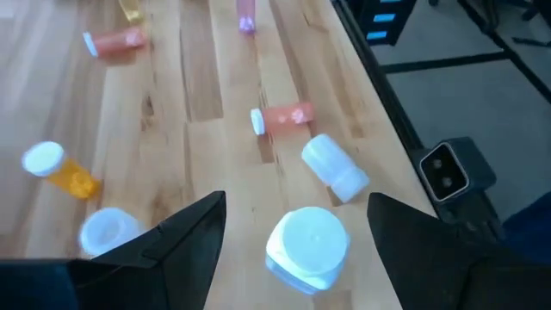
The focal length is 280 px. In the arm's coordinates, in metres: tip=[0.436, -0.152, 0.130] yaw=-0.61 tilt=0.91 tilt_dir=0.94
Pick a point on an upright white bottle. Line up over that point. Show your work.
Upright white bottle: at (307, 245)
Where the gripper would land: (292, 245)
Gap right in the image ≈ 0.009 m
Gap up in the image ≈ 0.000 m
Image right, in the arm's axes = (cos(yaw), sin(yaw)) = (cos(-0.61), sin(-0.61)) = (0.820, -0.573)
Image up, in the arm's axes = (-sin(yaw), cos(yaw)) = (0.573, 0.820)
Move = gap right * image right + gap up * image up = 0.009 * (0.820, -0.573) + 0.000 * (0.573, 0.820) = (0.007, -0.005) m
Target = tip + move = (0.436, -0.152) + (0.007, -0.005) = (0.443, -0.157) m
Length of the move = sqrt(0.007^2 + (-0.005)^2) = 0.009 m
Lined up already (within 0.02 m)? 0.009 < 0.02, so yes
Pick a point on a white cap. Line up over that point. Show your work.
White cap: at (108, 232)
Where the gripper would land: (292, 245)
Gap right in the image ≈ -0.118 m
Gap up in the image ≈ 0.014 m
Image right, in the arm's axes = (cos(yaw), sin(yaw)) = (cos(-0.61), sin(-0.61)) = (0.820, -0.573)
Image up, in the arm's axes = (-sin(yaw), cos(yaw)) = (0.573, 0.820)
Move = gap right * image right + gap up * image up = -0.118 * (0.820, -0.573) + 0.014 * (0.573, 0.820) = (-0.089, 0.079) m
Target = tip + move = (0.436, -0.152) + (-0.089, 0.079) = (0.347, -0.073) m
Length of the move = sqrt((-0.089)^2 + 0.079^2) = 0.119 m
Lined up already (within 0.02 m)? 0.119 >= 0.02, so no
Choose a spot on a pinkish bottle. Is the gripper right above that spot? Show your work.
Pinkish bottle: at (284, 120)
Where the gripper would land: (292, 245)
Gap right in the image ≈ 0.000 m
Gap up in the image ≈ 0.151 m
Image right, in the arm's axes = (cos(yaw), sin(yaw)) = (cos(-0.61), sin(-0.61)) = (0.820, -0.573)
Image up, in the arm's axes = (-sin(yaw), cos(yaw)) = (0.573, 0.820)
Move = gap right * image right + gap up * image up = 0.000 * (0.820, -0.573) + 0.151 * (0.573, 0.820) = (0.087, 0.124) m
Target = tip + move = (0.436, -0.152) + (0.087, 0.124) = (0.523, -0.028) m
Length of the move = sqrt(0.087^2 + 0.124^2) = 0.151 m
Lined up (within 0.02 m)? 0.151 >= 0.02, so no
